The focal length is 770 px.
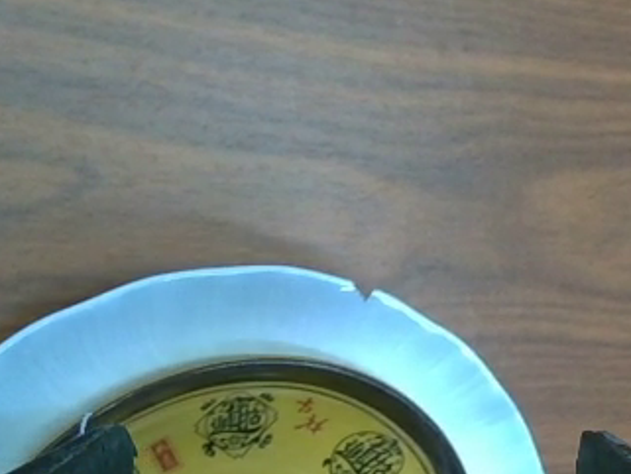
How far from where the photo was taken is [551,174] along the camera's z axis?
0.279 metres

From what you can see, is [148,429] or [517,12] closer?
[148,429]

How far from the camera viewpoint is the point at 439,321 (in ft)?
0.874

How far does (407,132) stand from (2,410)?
0.489ft

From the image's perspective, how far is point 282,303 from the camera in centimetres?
20.5

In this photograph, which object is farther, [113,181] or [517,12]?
[517,12]

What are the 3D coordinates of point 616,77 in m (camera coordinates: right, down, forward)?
(0.114, -0.060, 0.287)

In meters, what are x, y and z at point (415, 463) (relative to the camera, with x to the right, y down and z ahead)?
(0.030, 0.068, 0.225)

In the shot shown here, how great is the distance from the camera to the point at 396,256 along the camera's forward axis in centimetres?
26.0

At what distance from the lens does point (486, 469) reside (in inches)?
9.11

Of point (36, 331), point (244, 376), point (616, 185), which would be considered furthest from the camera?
point (616, 185)

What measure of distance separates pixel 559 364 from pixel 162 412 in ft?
0.521

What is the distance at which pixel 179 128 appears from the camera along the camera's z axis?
9.23 inches

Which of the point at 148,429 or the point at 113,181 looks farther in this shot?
the point at 113,181

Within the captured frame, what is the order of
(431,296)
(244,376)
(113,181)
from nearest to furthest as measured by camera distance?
(244,376), (113,181), (431,296)

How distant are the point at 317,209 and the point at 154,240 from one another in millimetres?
52

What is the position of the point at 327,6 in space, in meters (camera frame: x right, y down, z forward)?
(0.004, -0.071, 0.248)

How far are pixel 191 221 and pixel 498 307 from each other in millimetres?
114

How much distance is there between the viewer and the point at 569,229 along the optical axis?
283mm

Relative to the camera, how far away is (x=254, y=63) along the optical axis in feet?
0.790

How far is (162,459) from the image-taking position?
0.672 feet

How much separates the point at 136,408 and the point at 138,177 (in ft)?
0.229

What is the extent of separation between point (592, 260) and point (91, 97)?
18.6 centimetres
